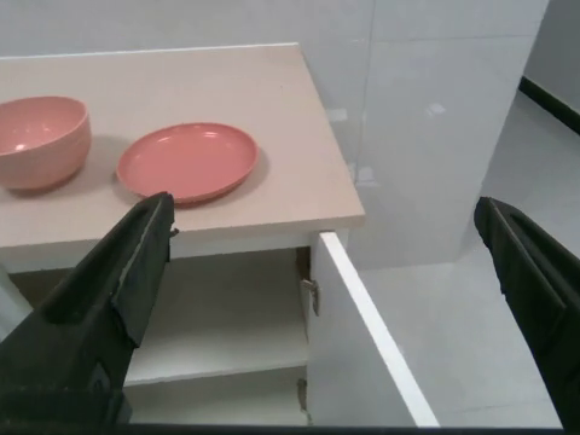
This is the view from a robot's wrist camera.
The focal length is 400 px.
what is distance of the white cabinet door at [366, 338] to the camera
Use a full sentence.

The white cabinet door at [366, 338] is at a depth of 36.9 cm.

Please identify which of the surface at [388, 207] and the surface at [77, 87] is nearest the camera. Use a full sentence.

Comparing how far the surface at [388, 207] and the surface at [77, 87] are from the camera, the nearer is the surface at [77, 87].

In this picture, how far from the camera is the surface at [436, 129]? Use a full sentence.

The estimated depth of the surface at [436, 129] from the camera is 107.5 cm.

